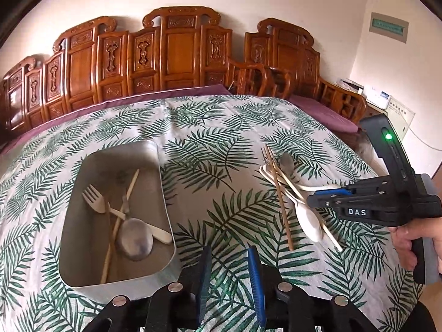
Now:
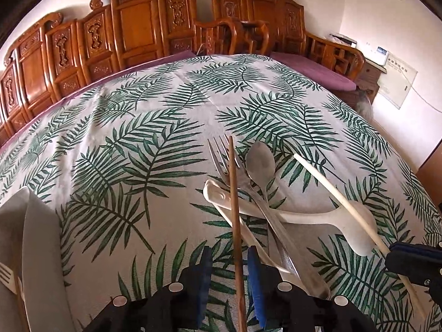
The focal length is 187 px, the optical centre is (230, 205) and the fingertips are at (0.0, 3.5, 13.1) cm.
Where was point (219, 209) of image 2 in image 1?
[268, 179]
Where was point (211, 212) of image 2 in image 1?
[264, 180]
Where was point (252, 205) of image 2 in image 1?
[284, 179]
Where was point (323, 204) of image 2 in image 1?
[319, 186]
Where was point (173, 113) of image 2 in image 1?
[232, 131]
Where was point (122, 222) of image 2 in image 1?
[213, 177]
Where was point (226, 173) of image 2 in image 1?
[270, 165]
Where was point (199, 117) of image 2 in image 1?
[249, 137]
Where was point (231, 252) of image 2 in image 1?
[275, 196]
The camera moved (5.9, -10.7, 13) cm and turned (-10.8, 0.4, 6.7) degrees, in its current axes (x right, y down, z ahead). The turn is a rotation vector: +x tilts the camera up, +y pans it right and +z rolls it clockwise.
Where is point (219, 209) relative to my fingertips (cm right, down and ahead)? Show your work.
Match in image 1: (268, 179)
Lens distortion: small
With the camera's turn undone = (268, 179) rotated by (10.8, -0.4, -6.7) degrees = (263, 137)
Shift in y = 137 - 209 = -72 px
Pixels from centre = 137 - 205 = -68 px
Depth = (focal length * move down - pixels from centre * move ahead) / shift = (187 * (-10.7) - (-68) * 13) / (-72) = (-2000.9 - (-884)) / (-72) = -1116.9 / (-72) = 15.5 cm
Right of the camera = (x - centre x) * depth / focal length = (219 - 230) * 15.5 / 187 = -0.9 cm
Down from the camera = (y - centre y) * depth / focal length = (209 - 205) * 15.5 / 187 = 0.3 cm
Offset = (right, down, depth) - fingertips = (-0.9, 0.3, 15.5) - (0.0, 3.5, 13.1) = (-0.9, -3.2, 2.4) cm
Between the fingers? no
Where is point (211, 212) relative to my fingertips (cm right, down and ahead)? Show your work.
Match in image 1: (264, 180)
Lens distortion: small
With the camera's turn undone = (264, 180) rotated by (10.8, -0.4, -6.7) degrees = (259, 139)
Shift in y = 139 - 212 = -73 px
Pixels from centre = 139 - 205 = -66 px
Depth = (focal length * move down - pixels from centre * move ahead) / shift = (187 * (-10.7) - (-66) * 13) / (-73) = (-2000.9 - (-858)) / (-73) = -1142.9 / (-73) = 15.7 cm
Right of the camera = (x - centre x) * depth / focal length = (211 - 230) * 15.7 / 187 = -1.6 cm
Down from the camera = (y - centre y) * depth / focal length = (212 - 205) * 15.7 / 187 = 0.6 cm
Offset = (right, down, depth) - fingertips = (-1.6, 0.6, 15.7) - (0.0, 3.5, 13.1) = (-1.6, -2.9, 2.6) cm
Between the fingers? no
